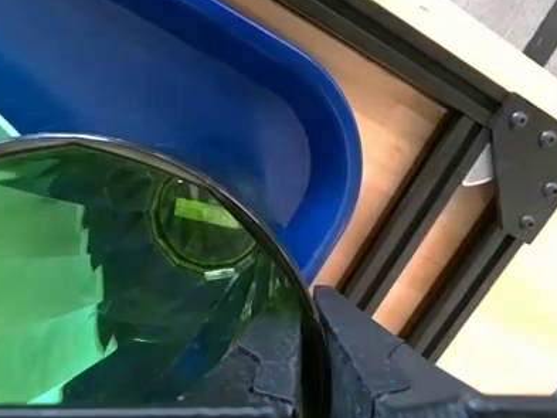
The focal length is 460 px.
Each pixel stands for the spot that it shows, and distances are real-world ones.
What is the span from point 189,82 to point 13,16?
0.084 m

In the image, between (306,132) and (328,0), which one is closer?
(328,0)

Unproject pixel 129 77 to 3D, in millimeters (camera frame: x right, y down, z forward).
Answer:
(-72, -64, 223)

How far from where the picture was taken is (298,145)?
245 mm

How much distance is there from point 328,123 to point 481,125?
8.0cm

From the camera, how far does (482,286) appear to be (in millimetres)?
270

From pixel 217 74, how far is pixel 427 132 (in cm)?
11.6

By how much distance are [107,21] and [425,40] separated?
14.9cm

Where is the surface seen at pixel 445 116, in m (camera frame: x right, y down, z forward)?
(0.089, -0.049, 0.251)

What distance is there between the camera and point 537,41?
1135 millimetres

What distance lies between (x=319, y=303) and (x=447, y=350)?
22.8 centimetres

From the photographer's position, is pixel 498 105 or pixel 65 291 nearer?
pixel 65 291

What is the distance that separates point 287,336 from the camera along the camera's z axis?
77 millimetres

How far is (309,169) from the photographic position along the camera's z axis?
250 mm

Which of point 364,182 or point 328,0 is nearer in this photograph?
point 328,0

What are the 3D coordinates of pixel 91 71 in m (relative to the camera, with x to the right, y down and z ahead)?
(-0.090, -0.066, 0.220)

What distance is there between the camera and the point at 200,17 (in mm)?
206

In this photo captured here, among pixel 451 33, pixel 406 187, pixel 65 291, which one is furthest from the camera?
pixel 406 187

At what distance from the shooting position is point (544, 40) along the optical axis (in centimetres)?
113.6

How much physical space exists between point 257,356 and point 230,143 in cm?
18.1

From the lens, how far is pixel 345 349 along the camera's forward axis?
73 millimetres

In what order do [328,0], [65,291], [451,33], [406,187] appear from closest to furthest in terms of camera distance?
[65,291], [328,0], [451,33], [406,187]

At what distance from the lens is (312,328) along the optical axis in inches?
3.46
